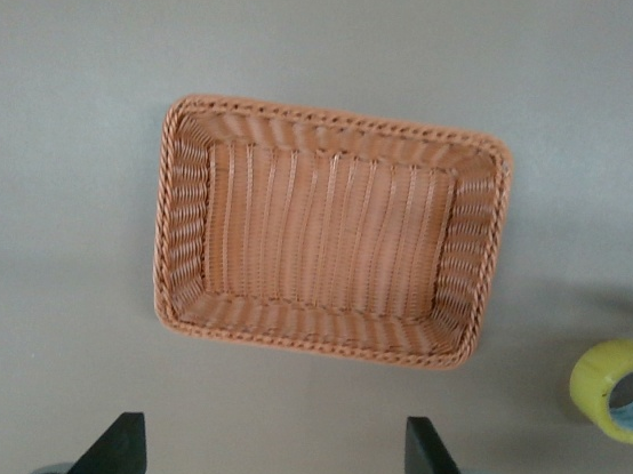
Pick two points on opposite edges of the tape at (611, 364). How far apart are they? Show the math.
Real size ≈ 11.5 cm
Edge pixels: (618, 340), (618, 440)
Apparent size = 440 − 340 = 100 px
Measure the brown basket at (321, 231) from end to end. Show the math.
Real size ≈ 34.6 cm
Edge pixels: (158, 208), (496, 256)
Apparent size = √((496 − 158)² + (256 − 208)²) = 341 px
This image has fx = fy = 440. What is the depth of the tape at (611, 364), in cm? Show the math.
Depth = focal length × real size ÷ apparent size = 440 × 11.5 ÷ 100 = 50.6 cm
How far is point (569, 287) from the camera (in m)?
0.521
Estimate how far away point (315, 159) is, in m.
0.492
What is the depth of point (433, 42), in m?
0.466
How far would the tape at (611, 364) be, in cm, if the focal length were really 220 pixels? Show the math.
Depth = focal length × real size ÷ apparent size = 220 × 11.5 ÷ 100 = 25.3 cm
